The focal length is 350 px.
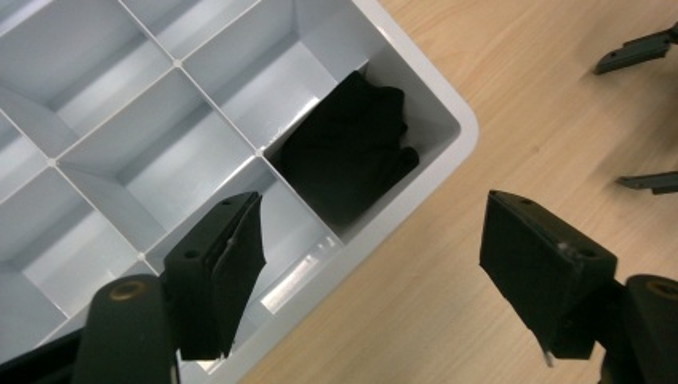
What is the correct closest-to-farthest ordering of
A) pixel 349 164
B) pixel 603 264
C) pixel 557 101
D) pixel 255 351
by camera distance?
pixel 603 264 → pixel 255 351 → pixel 349 164 → pixel 557 101

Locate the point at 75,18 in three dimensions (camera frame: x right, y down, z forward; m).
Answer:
(-0.135, -0.089, 0.177)

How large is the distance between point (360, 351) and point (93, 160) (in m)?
0.189

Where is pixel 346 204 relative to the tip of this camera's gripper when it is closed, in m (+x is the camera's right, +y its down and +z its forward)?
(-0.006, 0.000, 0.078)

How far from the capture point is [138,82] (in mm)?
213

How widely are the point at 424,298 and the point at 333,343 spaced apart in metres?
0.066

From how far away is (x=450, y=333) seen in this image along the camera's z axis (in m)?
0.230

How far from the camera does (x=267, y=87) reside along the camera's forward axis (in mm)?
223

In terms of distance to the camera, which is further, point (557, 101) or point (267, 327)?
point (557, 101)

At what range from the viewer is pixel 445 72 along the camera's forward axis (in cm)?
24.4

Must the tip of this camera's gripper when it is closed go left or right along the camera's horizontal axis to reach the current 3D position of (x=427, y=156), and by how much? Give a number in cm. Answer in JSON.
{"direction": "right", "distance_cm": 3.6}

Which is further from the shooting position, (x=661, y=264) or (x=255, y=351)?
(x=661, y=264)

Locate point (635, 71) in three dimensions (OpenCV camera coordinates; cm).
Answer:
(23.0, -9.3, 26.5)

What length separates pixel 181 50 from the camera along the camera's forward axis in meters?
0.217

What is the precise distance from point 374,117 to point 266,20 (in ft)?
0.277

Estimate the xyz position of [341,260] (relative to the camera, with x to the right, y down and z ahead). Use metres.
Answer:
(0.002, 0.028, 0.144)

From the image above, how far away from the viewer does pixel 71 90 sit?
0.680 feet

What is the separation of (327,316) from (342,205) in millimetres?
77

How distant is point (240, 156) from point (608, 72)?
0.279m

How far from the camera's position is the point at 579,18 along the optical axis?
262mm

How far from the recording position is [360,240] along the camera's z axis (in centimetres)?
14.5

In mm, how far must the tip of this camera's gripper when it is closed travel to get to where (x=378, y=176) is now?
73

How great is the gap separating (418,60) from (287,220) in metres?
0.121

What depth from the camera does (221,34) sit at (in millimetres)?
172

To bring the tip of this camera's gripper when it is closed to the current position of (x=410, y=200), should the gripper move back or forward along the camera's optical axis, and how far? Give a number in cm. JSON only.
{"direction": "forward", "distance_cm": 3.7}

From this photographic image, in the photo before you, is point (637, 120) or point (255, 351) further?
point (637, 120)

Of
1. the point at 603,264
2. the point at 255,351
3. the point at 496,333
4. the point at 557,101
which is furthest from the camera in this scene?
the point at 557,101
